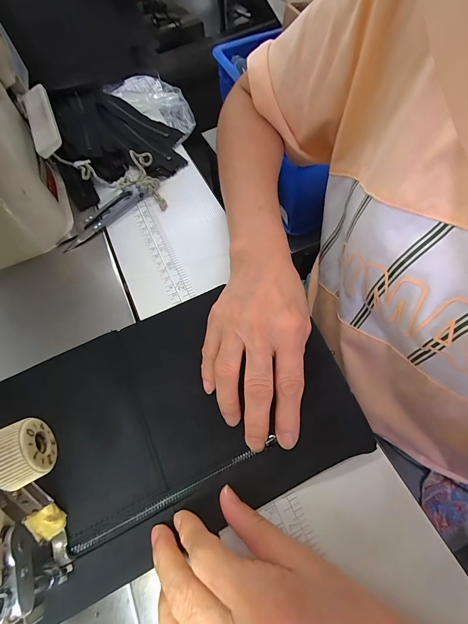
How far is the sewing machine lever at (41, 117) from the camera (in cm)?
29.5
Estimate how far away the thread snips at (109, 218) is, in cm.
31.6
